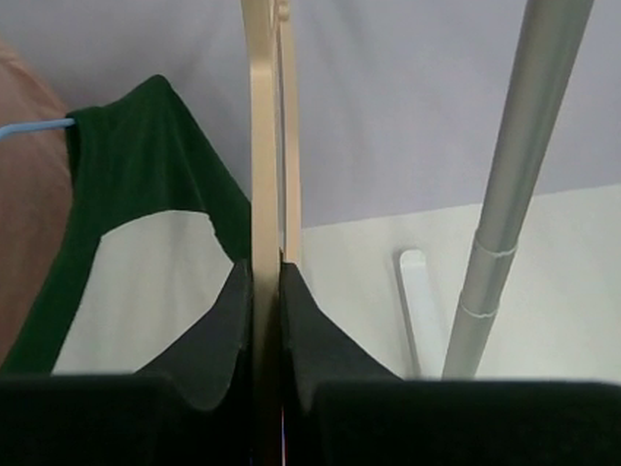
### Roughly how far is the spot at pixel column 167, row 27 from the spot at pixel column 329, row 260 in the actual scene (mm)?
326 millimeters.

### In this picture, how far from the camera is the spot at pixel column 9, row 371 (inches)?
8.7 inches.

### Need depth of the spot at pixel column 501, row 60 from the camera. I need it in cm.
51.7 centimeters.

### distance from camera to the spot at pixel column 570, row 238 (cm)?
66.9 centimeters.

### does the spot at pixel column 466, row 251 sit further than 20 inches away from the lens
Yep.

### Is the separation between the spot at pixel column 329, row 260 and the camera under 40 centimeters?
Nope.

